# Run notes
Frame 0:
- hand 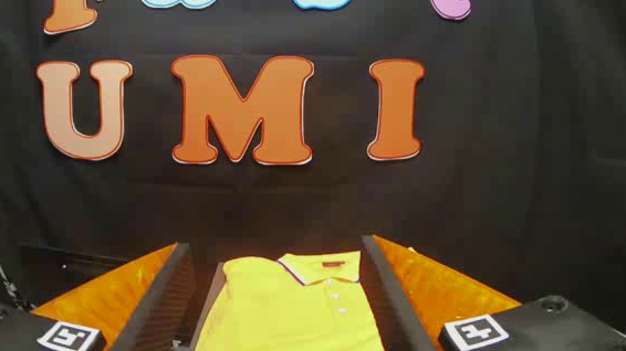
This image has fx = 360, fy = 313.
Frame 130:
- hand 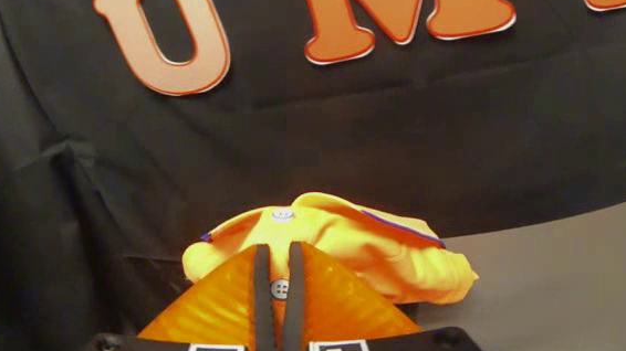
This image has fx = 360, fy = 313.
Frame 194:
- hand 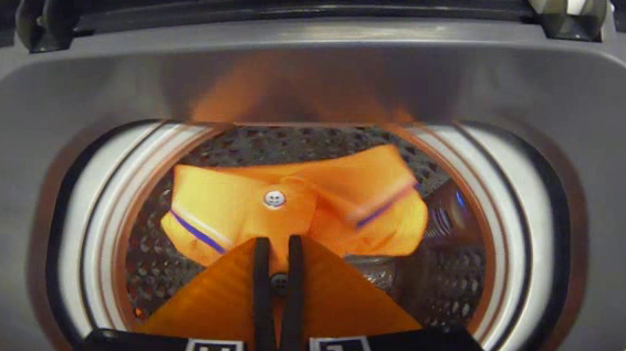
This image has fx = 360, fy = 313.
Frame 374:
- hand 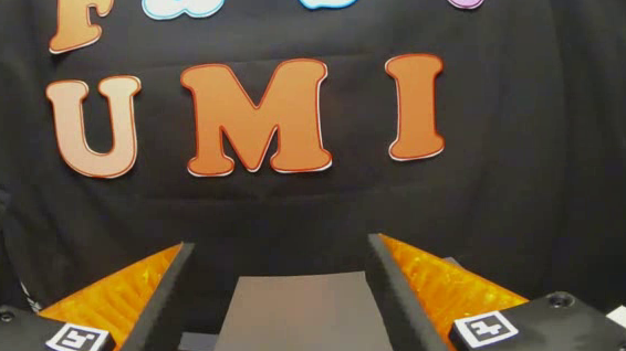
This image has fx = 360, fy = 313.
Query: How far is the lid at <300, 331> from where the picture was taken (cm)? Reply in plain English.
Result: That's 48.4cm.
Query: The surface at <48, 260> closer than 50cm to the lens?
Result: no
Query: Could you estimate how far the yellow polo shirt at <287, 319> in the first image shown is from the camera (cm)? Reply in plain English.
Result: Its depth is about 50.3cm.
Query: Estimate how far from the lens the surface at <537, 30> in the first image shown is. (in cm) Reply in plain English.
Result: Estimated at 102.7cm.
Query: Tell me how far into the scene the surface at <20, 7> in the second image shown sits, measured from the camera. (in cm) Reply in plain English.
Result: 61.7cm from the camera.
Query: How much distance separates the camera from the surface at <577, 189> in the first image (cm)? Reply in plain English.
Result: The surface at <577, 189> in the first image sits about 100.8cm away.
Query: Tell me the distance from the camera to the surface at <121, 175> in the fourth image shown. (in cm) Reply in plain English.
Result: Estimated at 91.2cm.
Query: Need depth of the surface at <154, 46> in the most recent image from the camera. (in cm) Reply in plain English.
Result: Approximately 84.6cm.
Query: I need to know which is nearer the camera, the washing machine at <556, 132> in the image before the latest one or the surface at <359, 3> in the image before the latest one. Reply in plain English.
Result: The nearer one is the surface at <359, 3> in the image before the latest one.
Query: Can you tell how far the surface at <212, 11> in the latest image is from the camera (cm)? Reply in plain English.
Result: Maybe 84.5cm.
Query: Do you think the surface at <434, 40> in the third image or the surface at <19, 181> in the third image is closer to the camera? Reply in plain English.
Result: The nearer one is the surface at <434, 40> in the third image.
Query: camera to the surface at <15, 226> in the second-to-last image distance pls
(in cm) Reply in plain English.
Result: The depth is 15.9cm.
